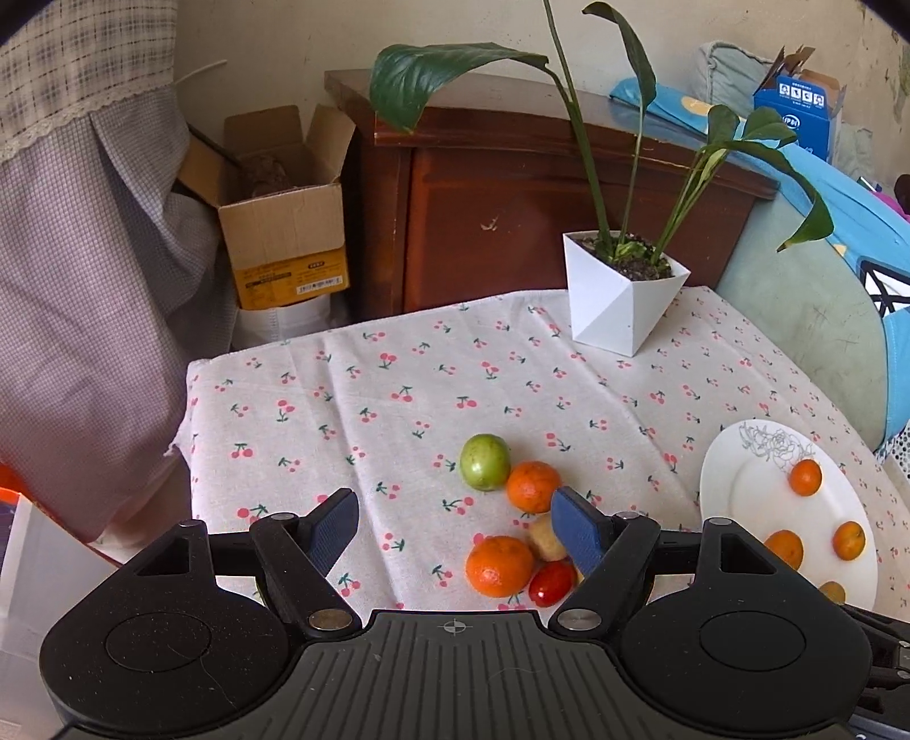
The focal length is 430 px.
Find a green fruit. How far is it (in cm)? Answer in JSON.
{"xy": [484, 463], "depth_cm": 23.0}
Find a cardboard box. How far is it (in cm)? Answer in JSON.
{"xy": [285, 240], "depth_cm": 37.8}
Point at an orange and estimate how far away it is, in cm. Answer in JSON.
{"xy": [500, 563], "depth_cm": 18.7}
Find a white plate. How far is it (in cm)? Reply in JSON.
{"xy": [750, 461], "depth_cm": 26.9}
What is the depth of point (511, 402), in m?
0.299
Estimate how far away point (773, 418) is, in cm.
31.8
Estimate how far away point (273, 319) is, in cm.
44.2
